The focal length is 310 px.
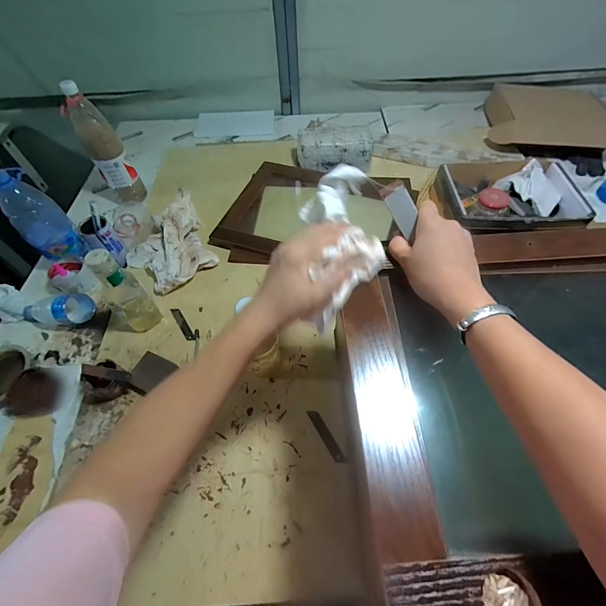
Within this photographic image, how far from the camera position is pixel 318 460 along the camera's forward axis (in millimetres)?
521

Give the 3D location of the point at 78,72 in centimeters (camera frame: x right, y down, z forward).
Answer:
(-79.5, -81.7, 110.4)

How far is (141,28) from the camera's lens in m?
1.134

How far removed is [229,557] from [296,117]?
131.4 cm

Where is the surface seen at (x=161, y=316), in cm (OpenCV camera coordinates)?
(-30.9, 3.0, 68.0)

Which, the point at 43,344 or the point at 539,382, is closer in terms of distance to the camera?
the point at 539,382

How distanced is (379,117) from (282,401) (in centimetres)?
111.6

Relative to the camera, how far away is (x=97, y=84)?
3.790 feet

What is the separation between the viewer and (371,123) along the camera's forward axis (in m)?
1.145

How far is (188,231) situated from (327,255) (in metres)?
0.584

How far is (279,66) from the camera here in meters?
1.089

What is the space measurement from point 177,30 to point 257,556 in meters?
1.598

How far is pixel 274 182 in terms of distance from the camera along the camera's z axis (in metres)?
0.907

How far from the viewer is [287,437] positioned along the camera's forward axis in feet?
1.789

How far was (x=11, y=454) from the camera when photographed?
553mm

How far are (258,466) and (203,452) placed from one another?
9.6 centimetres

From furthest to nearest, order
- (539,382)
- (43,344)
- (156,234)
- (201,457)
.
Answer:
(156,234) → (43,344) → (201,457) → (539,382)

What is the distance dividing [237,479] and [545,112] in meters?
1.341

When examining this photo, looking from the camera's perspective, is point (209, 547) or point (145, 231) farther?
point (145, 231)

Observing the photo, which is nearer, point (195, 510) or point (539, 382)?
point (539, 382)

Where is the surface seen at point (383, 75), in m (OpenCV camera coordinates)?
(0.299, -0.840, 1.153)

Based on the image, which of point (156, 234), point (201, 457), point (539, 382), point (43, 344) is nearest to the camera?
point (539, 382)

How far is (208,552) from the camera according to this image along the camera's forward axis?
17.92 inches
